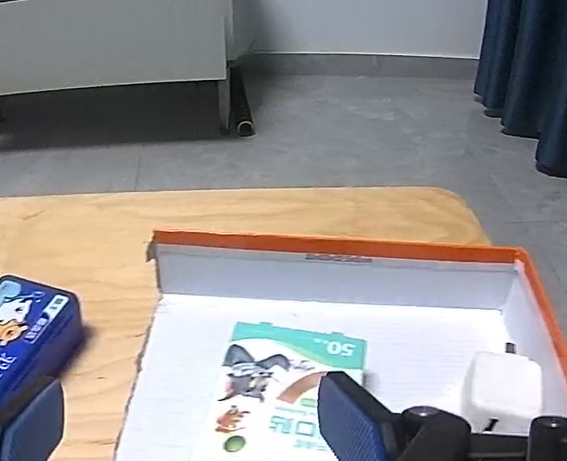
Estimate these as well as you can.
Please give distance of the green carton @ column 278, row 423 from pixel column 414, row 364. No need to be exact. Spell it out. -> Eleven centimetres
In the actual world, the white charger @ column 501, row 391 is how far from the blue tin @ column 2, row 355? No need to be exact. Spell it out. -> Twenty-five centimetres
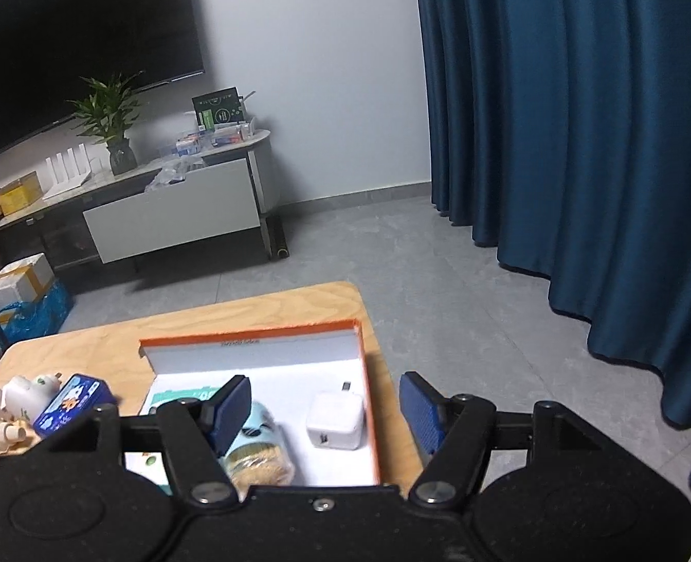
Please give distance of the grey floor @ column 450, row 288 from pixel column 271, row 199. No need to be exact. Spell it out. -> Sixty-nine centimetres
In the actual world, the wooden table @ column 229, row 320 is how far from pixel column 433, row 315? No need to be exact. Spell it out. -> Sixty-nine centimetres
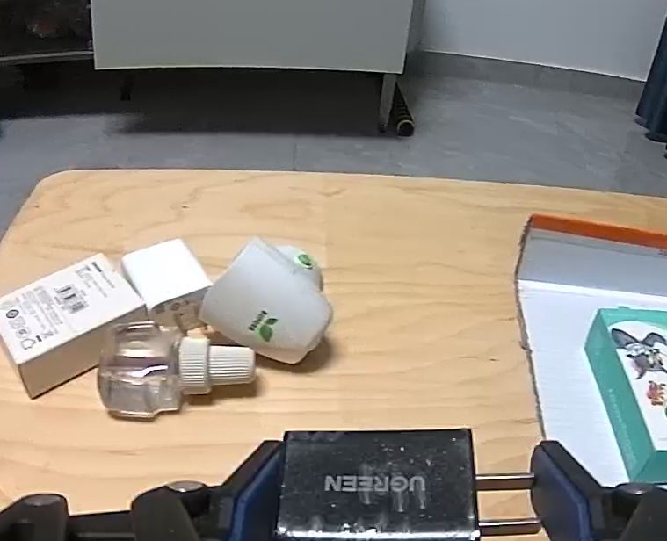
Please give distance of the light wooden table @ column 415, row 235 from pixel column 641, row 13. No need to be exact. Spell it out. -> One hundred fifty-one centimetres
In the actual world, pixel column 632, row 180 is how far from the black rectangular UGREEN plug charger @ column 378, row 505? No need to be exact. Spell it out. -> One hundred forty-one centimetres
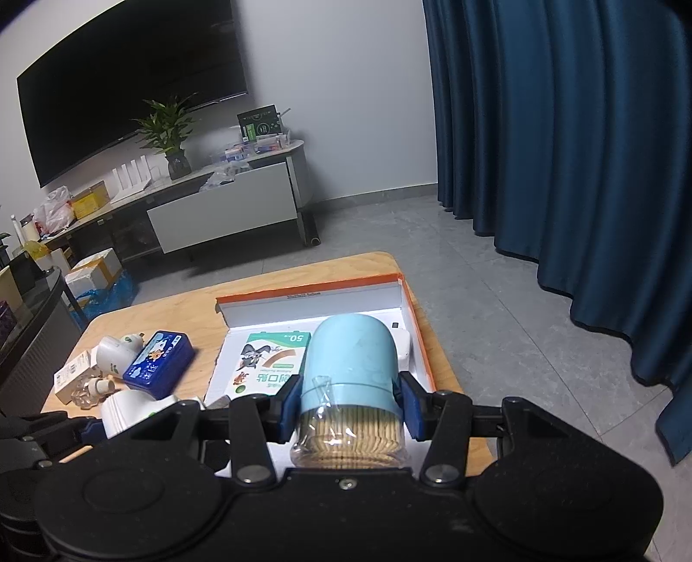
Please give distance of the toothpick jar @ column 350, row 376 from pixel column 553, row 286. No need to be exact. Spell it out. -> One hundred five centimetres
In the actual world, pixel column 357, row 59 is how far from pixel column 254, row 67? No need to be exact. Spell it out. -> Forty-nine centimetres
